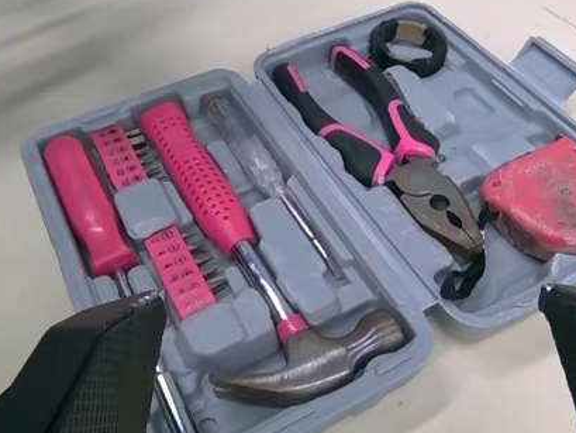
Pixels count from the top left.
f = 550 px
Which one is more in the foreground, the point at (338, 172) or the point at (516, 282)?
Answer: the point at (516, 282)
I'd like the distance from the camera to the point at (85, 248). Round it.
Answer: 0.25 meters
checking depth order, the point at (335, 17) or the point at (337, 210) nearer the camera?
Answer: the point at (337, 210)
Guess how far the point at (497, 394) is from the lens. Round it.
Answer: 0.21 meters
How far off is the point at (313, 281) from whoever took this picture? Round it.
Answer: 0.23 meters
